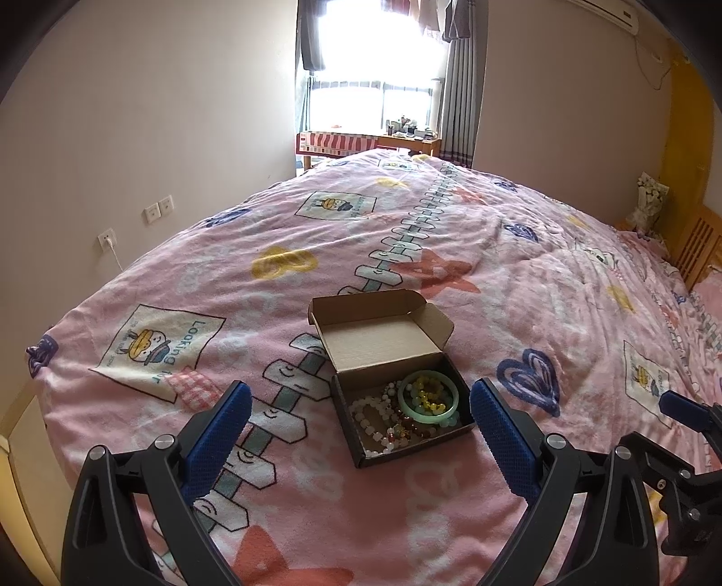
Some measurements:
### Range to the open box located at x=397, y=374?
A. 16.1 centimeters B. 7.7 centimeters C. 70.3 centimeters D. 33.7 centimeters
D

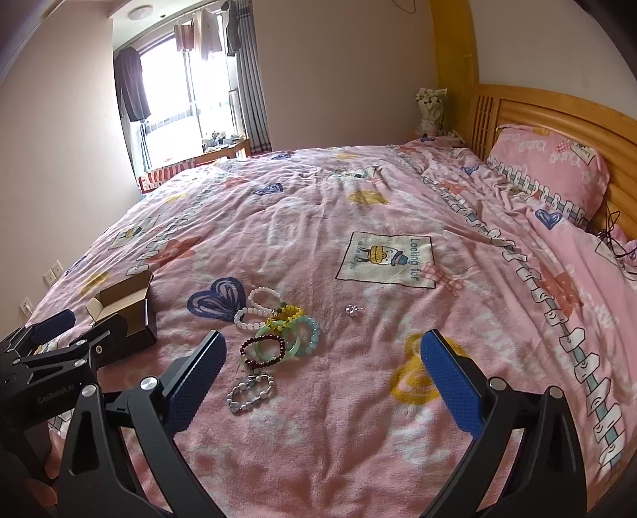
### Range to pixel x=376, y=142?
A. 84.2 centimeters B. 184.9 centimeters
B

